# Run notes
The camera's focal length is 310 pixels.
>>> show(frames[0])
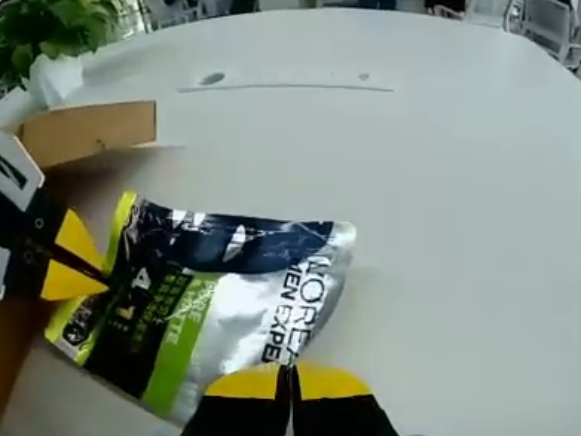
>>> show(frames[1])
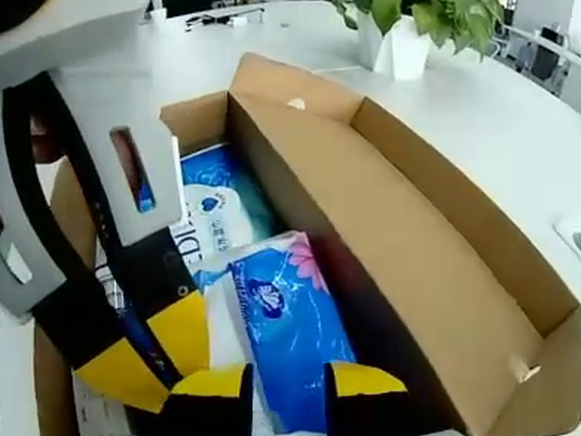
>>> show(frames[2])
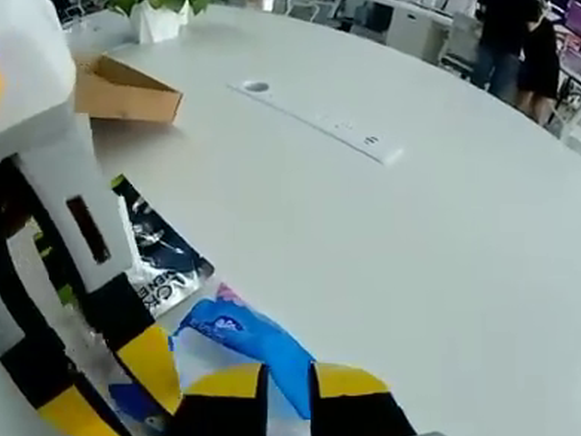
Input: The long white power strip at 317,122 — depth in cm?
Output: 42.0 centimetres.
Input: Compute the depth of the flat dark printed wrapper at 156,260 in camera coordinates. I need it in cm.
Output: 23.7 centimetres.
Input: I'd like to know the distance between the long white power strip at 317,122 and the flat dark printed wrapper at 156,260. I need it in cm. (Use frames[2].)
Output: 28.6 centimetres.
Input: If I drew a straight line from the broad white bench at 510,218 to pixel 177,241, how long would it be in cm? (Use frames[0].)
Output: 22.8 centimetres.
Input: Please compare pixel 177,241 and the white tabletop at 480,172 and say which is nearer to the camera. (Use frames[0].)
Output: Pixel 177,241.
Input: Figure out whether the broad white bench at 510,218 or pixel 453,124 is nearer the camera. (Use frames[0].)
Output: The broad white bench at 510,218.
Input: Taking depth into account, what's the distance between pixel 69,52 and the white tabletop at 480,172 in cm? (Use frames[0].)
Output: 73.6 centimetres.
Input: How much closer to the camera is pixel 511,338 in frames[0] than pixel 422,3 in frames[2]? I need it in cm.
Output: 383.7 centimetres.
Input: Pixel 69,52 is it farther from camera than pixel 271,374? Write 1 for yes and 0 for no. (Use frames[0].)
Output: 1
